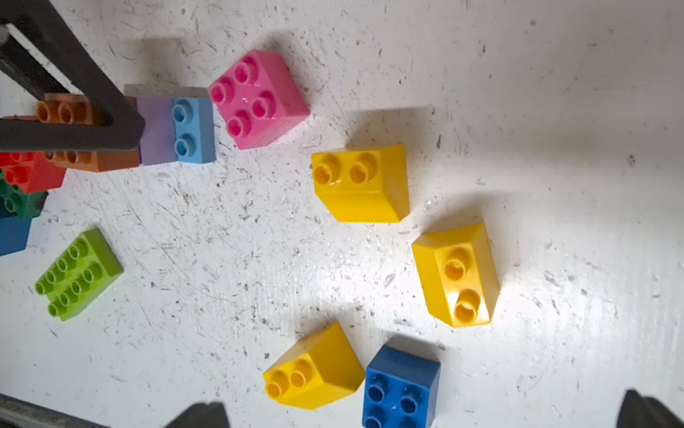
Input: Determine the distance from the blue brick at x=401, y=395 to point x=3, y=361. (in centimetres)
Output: Approx. 33.2 centimeters
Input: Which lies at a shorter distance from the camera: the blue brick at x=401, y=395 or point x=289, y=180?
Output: The blue brick at x=401, y=395
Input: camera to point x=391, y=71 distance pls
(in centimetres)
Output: Approx. 17.8 centimeters
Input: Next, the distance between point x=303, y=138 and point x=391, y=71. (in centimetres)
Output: Approx. 5.4 centimeters
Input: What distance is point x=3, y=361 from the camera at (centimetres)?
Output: Approx. 36.5 centimeters
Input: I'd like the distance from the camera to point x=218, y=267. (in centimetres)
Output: Approx. 25.0 centimeters
